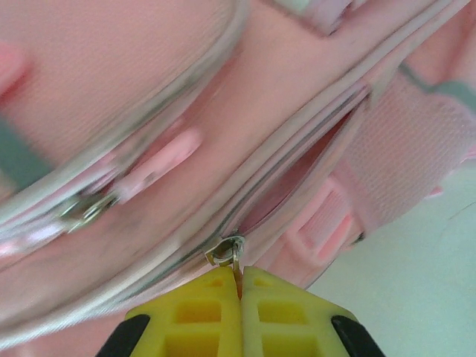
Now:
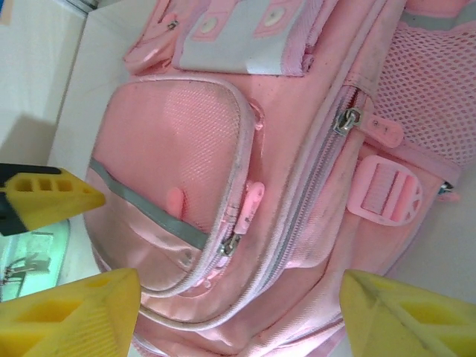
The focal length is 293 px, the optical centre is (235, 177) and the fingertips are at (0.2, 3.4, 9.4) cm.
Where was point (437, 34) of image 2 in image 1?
[416, 93]
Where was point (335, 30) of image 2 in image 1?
[377, 13]
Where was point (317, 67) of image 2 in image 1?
[342, 38]
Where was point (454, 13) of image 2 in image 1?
[433, 83]
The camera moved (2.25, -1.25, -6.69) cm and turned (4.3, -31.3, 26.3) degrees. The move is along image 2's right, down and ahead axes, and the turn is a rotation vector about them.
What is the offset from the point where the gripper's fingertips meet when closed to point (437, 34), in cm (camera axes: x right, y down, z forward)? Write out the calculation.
In image 1: (416, 93)
Lens distortion: small
With the camera's turn undone = (416, 93) rotated by (-4.3, 31.3, -26.3) degrees = (653, -102)
Shift in x = 653 - 437 = 216 px
Pixels from centre = 653 - 235 = 418 px
Depth = (focal length * move right - pixels from centre * move ahead) / shift = (293 * 2.25 - 418 * (-6.69)) / 216 = (659.25 - (-2796.42)) / 216 = 3455.67 / 216 = 16.0 cm
Right of the camera: about 11.2 cm
Down from the camera: about -7.9 cm
Offset = (right, down, depth) - fingertips = (11.2, -7.9, 16.0) - (0.2, 3.4, 9.4) = (11.0, -11.3, 6.6) cm
If I closed now, would that point be between the fingertips? no
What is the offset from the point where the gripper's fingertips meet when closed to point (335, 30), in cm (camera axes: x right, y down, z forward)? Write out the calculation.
In image 1: (377, 13)
Lens distortion: small
With the camera's turn undone = (377, 13) rotated by (-4.3, 31.3, -26.3) degrees = (501, -133)
Shift in x = 501 - 335 = 166 px
Pixels from centre = 501 - 235 = 266 px
Depth = (focal length * move right - pixels from centre * move ahead) / shift = (293 * 2.25 - 266 * (-6.69)) / 166 = (659.25 - (-1779.54)) / 166 = 2438.79 / 166 = 14.7 cm
Right of the camera = (x - centre x) * depth / focal length = (335 - 235) * 14.7 / 293 = 5.0 cm
Down from the camera = (y - centre y) * depth / focal length = (30 - 177) * 14.7 / 293 = -7.4 cm
Offset = (right, down, depth) - fingertips = (5.0, -7.4, 14.7) - (0.2, 3.4, 9.4) = (4.8, -10.8, 5.3) cm
If I closed now, would that point be between the fingertips? no
